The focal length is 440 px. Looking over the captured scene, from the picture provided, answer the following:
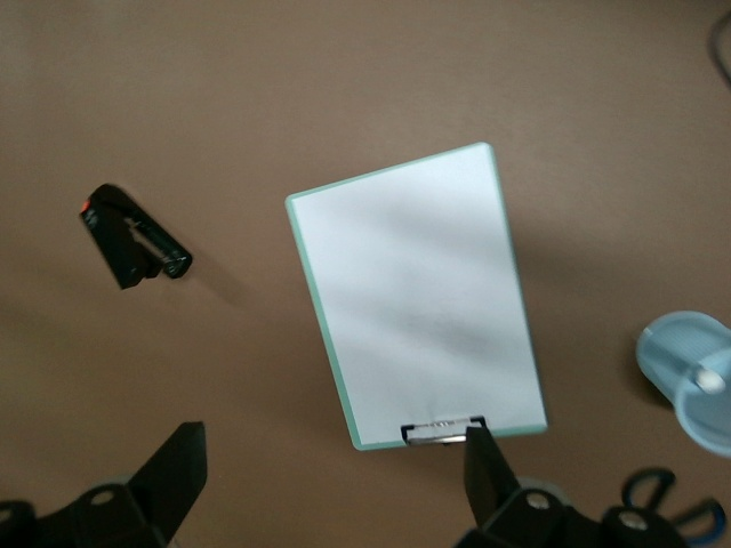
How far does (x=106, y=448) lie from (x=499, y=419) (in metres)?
0.544

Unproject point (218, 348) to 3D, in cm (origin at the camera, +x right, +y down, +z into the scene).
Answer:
(-18.6, 9.0, 54.8)

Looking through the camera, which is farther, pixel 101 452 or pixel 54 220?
pixel 101 452

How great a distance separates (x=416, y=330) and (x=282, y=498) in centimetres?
29.6

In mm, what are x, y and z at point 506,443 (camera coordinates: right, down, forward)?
(153, 185, 486)

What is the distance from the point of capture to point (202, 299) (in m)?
0.539

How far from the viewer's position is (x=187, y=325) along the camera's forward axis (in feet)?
1.809

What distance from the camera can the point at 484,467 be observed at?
0.121 m

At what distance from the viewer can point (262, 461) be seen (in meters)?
0.567

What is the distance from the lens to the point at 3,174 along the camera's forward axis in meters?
0.568

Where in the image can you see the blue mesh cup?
(690, 377)

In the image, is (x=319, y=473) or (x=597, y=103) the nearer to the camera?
(x=597, y=103)

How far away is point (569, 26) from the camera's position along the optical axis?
394mm

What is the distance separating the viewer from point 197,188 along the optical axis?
0.511 metres

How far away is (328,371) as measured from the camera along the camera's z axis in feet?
1.703

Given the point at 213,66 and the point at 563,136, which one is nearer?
the point at 563,136

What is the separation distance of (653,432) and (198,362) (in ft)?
1.712

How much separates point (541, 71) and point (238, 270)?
38.0cm
